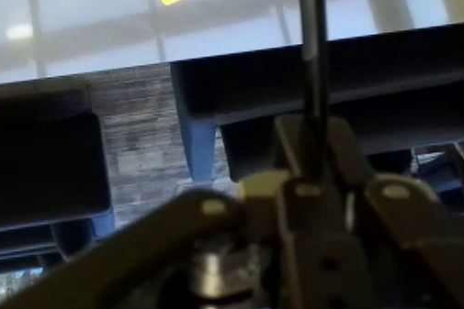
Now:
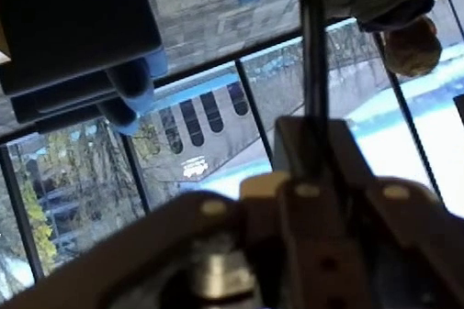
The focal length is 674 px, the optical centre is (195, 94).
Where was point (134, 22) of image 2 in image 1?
[87, 182]
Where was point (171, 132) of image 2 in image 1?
hidden
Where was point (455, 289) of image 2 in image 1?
on the gripper
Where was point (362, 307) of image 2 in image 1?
on the gripper
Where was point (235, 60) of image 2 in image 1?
hidden
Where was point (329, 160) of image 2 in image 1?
on the gripper
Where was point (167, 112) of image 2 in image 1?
hidden
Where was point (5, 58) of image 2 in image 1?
out of view
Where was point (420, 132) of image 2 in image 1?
out of view
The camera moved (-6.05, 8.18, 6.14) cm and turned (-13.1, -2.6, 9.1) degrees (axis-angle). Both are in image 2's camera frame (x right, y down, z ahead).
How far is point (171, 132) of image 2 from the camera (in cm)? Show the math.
Match in image 1: hidden, so can't triangulate
Depth by eye ≈ 668.5 cm
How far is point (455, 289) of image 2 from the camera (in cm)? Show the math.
Match in image 1: it moves with the camera, so can't triangulate
Depth by eye ≈ 9.3 cm
